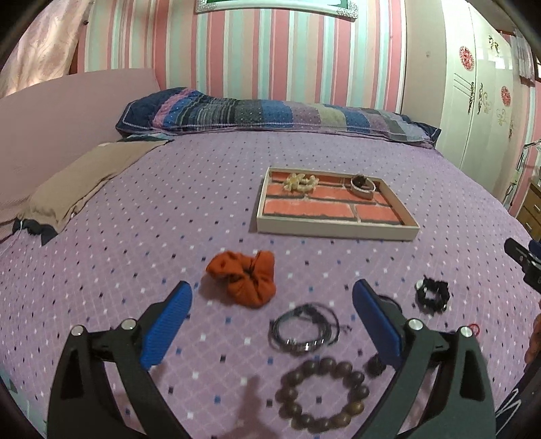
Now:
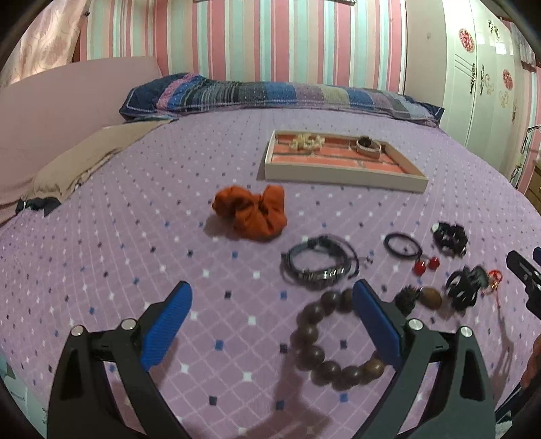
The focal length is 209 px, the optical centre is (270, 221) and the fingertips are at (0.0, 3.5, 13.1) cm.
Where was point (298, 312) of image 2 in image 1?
[282, 375]
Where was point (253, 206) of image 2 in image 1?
[244, 279]
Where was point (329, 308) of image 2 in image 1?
[308, 373]
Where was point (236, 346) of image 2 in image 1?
[232, 401]
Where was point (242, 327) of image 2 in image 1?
[236, 386]
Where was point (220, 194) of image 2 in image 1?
[213, 265]
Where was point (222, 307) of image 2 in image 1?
[218, 369]
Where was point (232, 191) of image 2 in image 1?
[224, 267]
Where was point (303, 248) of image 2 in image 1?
[289, 316]
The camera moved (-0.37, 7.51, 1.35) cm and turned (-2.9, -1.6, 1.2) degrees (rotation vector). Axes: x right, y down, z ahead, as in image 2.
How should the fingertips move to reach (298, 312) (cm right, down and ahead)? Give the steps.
Same point in image 1: (282, 375)
Lens distortion: too large to triangulate
Depth by eye ≈ 17.5 cm
Right of the camera ≈ 2.5 cm
Down from the camera ≈ 8.3 cm
From the fingertips = (right, down, depth) − fingertips = (2.5, 8.3, 17.5) − (0.0, 3.5, 13.1) = (2.5, 4.8, 4.4) cm
Would closing now pinch that exact spot? no
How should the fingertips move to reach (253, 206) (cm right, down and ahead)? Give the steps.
Same point in image 1: (244, 279)
Lens distortion: small
Without the rotation = (244, 279) rotated by (2.9, 1.6, -1.2) degrees = (251, 268)
Parallax in y = 268 − 206 = 62 px
Pixels from centre = 268 − 221 = 47 px
Depth = (focal length × move down − pixels from centre × move ahead) ÷ parallax = (209 × 7.51 − 47 × 1.35) ÷ 62 = (1569.59 − 63.45) ÷ 62 = 1506.14 ÷ 62 = 24.3 cm
Right of the camera = (x − centre x) × depth ÷ focal length = (253 − 270) × 24.3 ÷ 209 = -2.0 cm
Down from the camera = (y − centre y) × depth ÷ focal length = (206 − 221) × 24.3 ÷ 209 = -1.7 cm
From the fingertips = (right, down, depth) − fingertips = (-2.0, -1.7, 24.3) − (0.0, 3.5, 13.1) = (-2.0, -5.2, 11.2) cm
Would closing now pinch that exact spot? no
